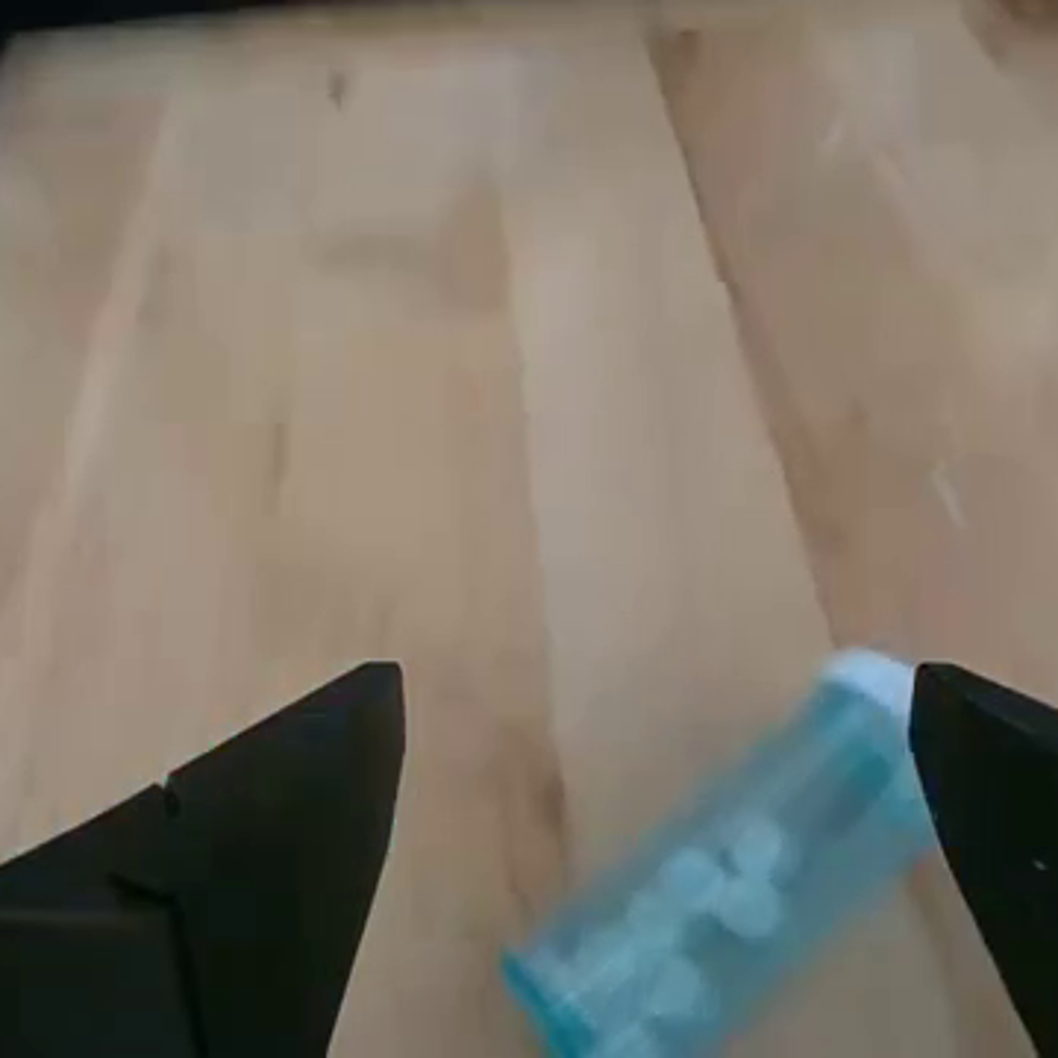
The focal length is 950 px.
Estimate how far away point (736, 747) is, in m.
0.14
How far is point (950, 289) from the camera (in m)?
0.20
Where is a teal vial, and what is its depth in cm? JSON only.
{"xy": [739, 877], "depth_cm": 12.8}
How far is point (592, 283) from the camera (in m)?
0.21
